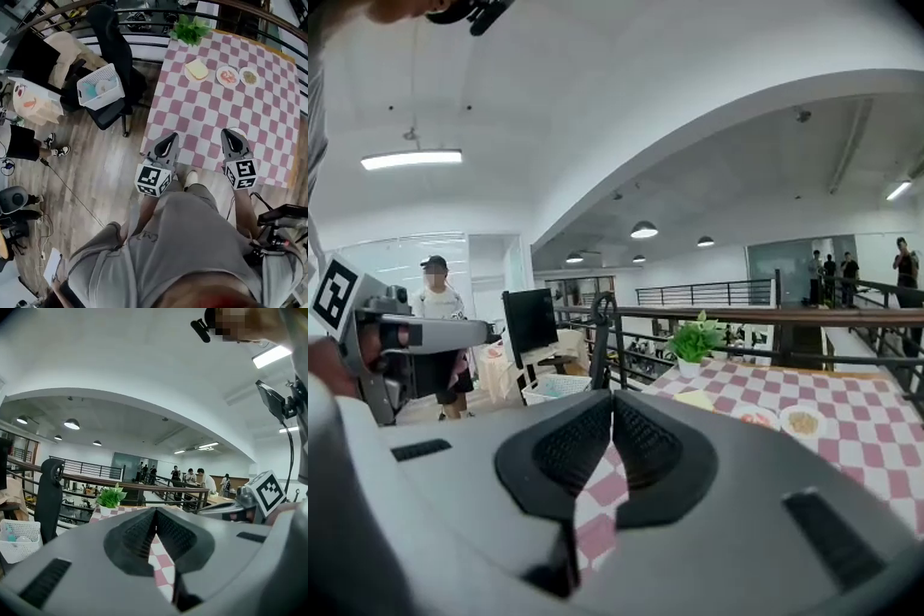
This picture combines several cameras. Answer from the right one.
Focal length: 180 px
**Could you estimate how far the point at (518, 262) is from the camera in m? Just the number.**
3.01

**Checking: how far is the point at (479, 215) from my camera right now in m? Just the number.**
2.40

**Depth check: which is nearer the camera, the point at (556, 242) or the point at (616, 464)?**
point at (616, 464)

